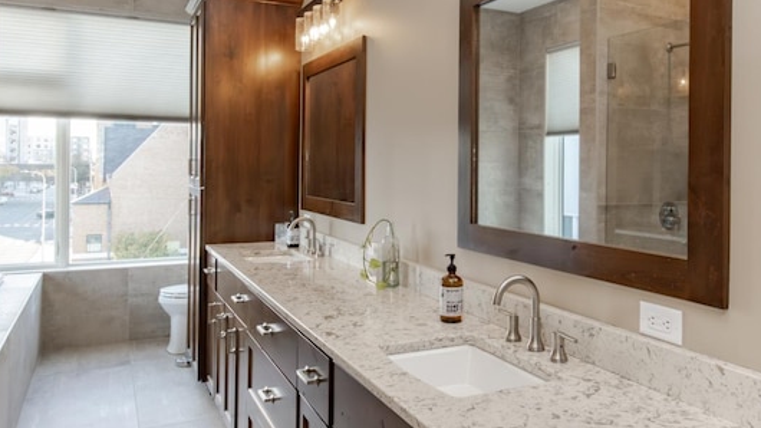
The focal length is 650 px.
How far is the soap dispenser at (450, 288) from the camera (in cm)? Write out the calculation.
Endpoints: (452, 253), (451, 324)
Real span ≈ 21.6 cm
Apparent span = √((452 - 451)² + (324 - 253)²) = 71 px
Distance from the camera = focal length × real span / apparent span = 650 × 21.6 / 71 = 197.7 cm
